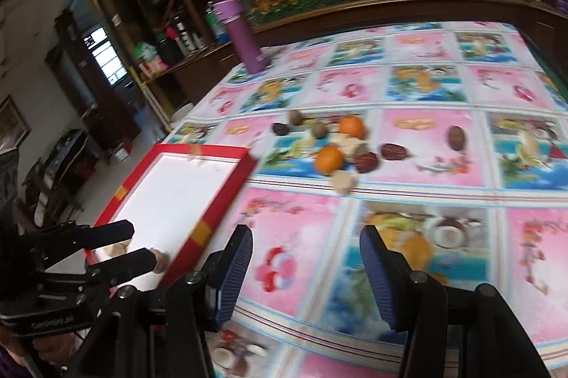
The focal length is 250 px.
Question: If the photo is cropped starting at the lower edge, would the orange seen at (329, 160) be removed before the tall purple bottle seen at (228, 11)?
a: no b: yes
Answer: b: yes

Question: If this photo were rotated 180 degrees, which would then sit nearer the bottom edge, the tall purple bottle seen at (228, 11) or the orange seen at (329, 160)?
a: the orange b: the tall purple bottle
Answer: b: the tall purple bottle

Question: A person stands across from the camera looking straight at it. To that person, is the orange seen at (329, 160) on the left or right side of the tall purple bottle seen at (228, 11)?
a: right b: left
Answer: b: left

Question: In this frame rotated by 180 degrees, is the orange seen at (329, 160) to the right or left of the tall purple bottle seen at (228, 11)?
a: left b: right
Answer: a: left

